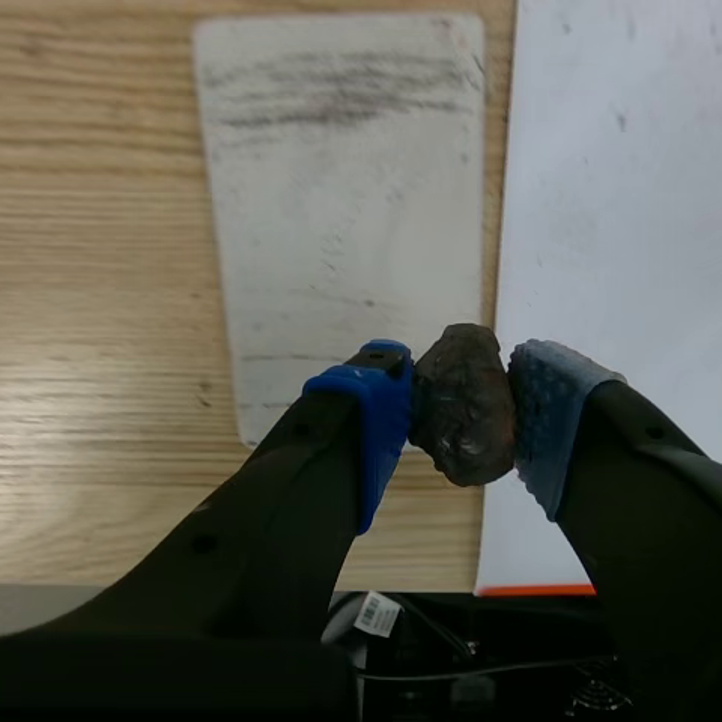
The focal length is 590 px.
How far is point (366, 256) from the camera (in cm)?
13.5
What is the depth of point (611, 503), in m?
0.10
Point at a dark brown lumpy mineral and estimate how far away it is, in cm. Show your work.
Position in the image: (462, 406)
Edges: (461, 324), (461, 485)
Size in pixels = 485 - 324 = 161 px
Physical size ~ 3.6 cm
Depth = focal length * physical size / size in pixels = 590 * 3.6 / 161 = 13.2 cm
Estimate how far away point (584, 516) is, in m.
0.11
